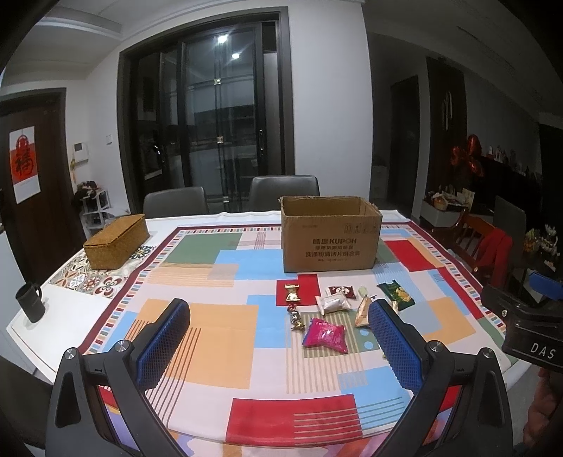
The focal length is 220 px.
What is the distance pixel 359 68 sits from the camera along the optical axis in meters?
1.142

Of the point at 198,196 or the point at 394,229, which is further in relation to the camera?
the point at 198,196

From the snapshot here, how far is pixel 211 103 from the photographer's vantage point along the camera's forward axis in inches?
55.86

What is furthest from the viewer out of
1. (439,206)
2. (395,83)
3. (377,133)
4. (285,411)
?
(377,133)

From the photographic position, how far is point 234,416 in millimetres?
219

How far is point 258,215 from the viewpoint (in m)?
0.902

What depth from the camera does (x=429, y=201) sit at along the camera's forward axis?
214.8cm

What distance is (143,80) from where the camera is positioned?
53.66 inches

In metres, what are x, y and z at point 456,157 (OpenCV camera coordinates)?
(2.174, -0.998, 1.851)

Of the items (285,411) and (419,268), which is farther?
(419,268)

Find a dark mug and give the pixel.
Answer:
(31, 302)

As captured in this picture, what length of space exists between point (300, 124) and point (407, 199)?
7.415 ft

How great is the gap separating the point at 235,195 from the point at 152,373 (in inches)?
70.64

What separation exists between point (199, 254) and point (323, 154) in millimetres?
1215

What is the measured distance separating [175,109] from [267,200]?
1.252 metres

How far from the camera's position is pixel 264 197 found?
1.148 m

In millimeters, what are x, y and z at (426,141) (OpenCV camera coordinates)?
(1844, -1217, 2050)

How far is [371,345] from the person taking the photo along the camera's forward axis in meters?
0.318
